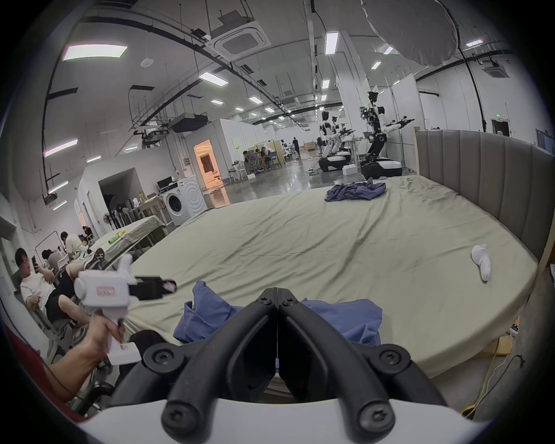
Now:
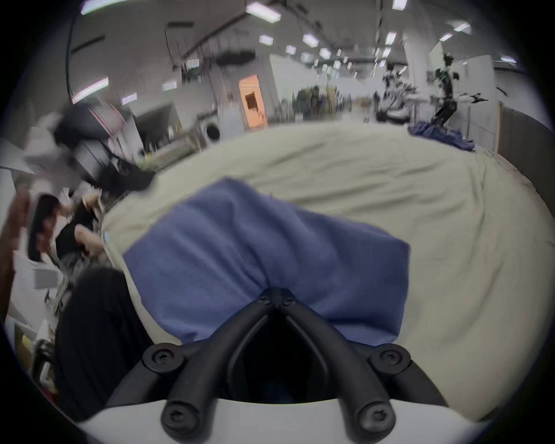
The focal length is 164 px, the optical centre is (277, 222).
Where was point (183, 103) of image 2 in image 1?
[144, 169]
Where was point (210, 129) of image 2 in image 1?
[172, 200]
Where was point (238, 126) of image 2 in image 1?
[197, 195]
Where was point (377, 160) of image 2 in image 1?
[280, 254]
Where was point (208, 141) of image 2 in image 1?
[172, 213]
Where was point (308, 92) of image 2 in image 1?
[256, 151]
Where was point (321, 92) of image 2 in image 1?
[269, 149]
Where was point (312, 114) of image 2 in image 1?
[263, 171]
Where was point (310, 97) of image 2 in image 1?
[259, 156]
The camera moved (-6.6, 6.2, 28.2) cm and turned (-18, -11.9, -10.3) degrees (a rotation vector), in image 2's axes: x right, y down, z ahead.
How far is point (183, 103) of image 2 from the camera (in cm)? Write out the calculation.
In image 1: (144, 169)
Lens distortion: too large to triangulate
Depth ≈ 491.8 cm
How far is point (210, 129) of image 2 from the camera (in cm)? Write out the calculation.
In image 1: (172, 200)
Lens distortion: too large to triangulate
Depth ≈ 250.0 cm
